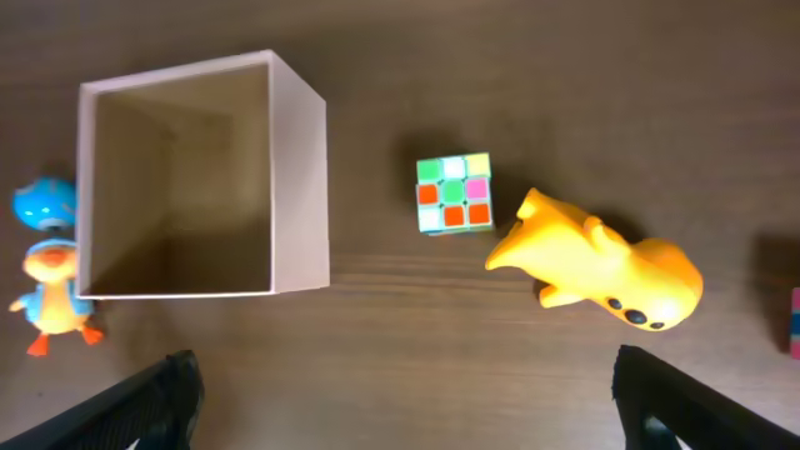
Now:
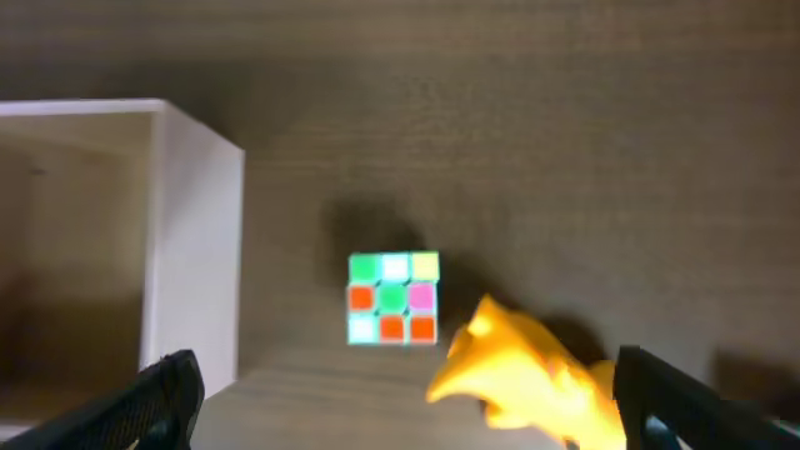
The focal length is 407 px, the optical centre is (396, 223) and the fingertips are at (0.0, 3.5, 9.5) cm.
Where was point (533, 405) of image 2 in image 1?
[577, 275]
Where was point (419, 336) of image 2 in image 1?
[476, 221]
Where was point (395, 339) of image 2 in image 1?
[457, 225]
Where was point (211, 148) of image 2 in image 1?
[306, 93]
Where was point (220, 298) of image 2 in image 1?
[316, 214]
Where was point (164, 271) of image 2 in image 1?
[278, 184]
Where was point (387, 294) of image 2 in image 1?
[449, 189]
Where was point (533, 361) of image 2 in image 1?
[573, 231]
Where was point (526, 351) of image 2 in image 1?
[567, 224]
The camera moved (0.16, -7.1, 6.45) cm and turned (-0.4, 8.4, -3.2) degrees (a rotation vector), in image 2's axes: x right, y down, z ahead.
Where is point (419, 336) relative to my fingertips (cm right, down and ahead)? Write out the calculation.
Match in image 1: (476, 221)
Lens distortion: small
Corrected for the turn = (476, 221) rotated by (0.4, -8.4, 3.2) degrees = (415, 221)
Shift in y = 221 - 336 = -115 px
Pixels from centre = 221 - 223 = -2 px
Depth = (focal length * move down - pixels from centre * move ahead) / shift = (407 * (-7.1) - (-2) * 6.45) / (-115) = (-2889.7 - (-12.9)) / (-115) = -2876.8 / (-115) = 25.0 cm
Right of the camera = (x - centre x) * depth / focal length = (419 - 396) * 25.0 / 407 = 1.4 cm
Down from the camera = (y - centre y) * depth / focal length = (336 - 223) * 25.0 / 407 = 6.9 cm
Offset = (right, down, depth) - fingertips = (1.4, 6.9, 25.0) - (0.0, 3.5, 9.5) = (1.4, 3.4, 15.5) cm
Would closing now pinch that exact spot? no
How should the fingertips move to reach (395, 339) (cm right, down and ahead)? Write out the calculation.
Match in image 1: (457, 225)
Lens distortion: small
Corrected for the turn = (457, 225) rotated by (0.4, -8.4, 3.2) degrees = (397, 224)
Shift in y = 224 - 339 = -115 px
Pixels from centre = 224 - 223 = 1 px
Depth = (focal length * move down - pixels from centre * move ahead) / shift = (407 * (-7.1) - 1 * 6.45) / (-115) = (-2889.7 - 6.45) / (-115) = -2896.15 / (-115) = 25.2 cm
Right of the camera = (x - centre x) * depth / focal length = (395 - 396) * 25.2 / 407 = -0.1 cm
Down from the camera = (y - centre y) * depth / focal length = (339 - 223) * 25.2 / 407 = 7.2 cm
Offset = (right, down, depth) - fingertips = (-0.1, 7.2, 25.2) - (0.0, 3.5, 9.5) = (-0.1, 3.7, 15.7) cm
Would closing now pinch that exact spot? no
